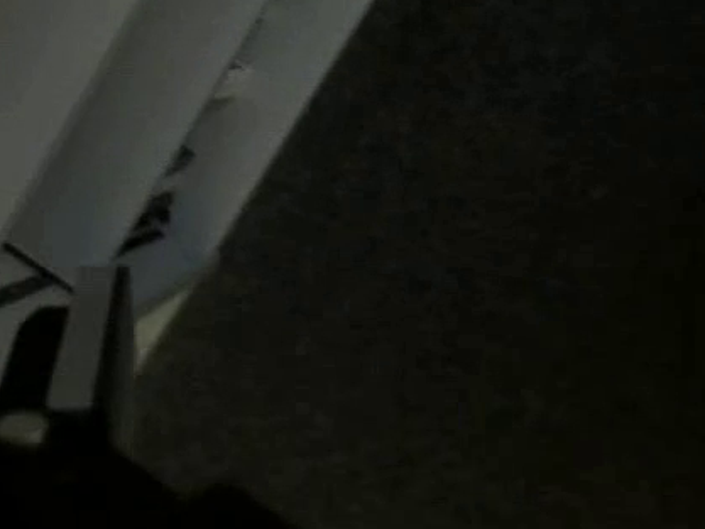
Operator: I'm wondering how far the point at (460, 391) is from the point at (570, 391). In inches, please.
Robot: roughly 5.5 in
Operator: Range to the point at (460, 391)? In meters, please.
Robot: The point at (460, 391) sits about 1.576 m away.
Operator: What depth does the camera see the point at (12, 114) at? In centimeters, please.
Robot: 68.1 cm from the camera.
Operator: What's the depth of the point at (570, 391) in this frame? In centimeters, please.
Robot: Close to 156.8 cm.
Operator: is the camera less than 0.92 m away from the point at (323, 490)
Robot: no
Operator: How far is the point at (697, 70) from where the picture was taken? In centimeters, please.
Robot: Maybe 149.6 cm.
